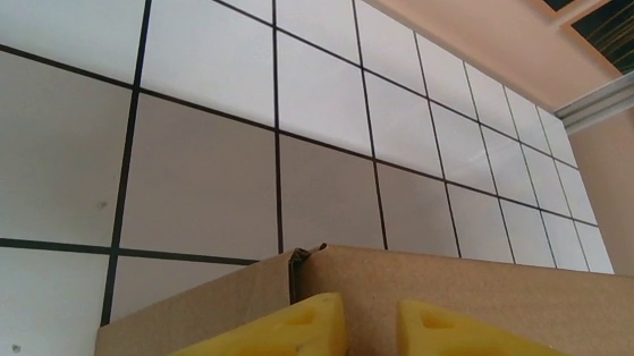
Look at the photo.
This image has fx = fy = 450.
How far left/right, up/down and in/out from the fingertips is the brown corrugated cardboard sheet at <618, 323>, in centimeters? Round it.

13 cm to the right, 10 cm down, 9 cm forward

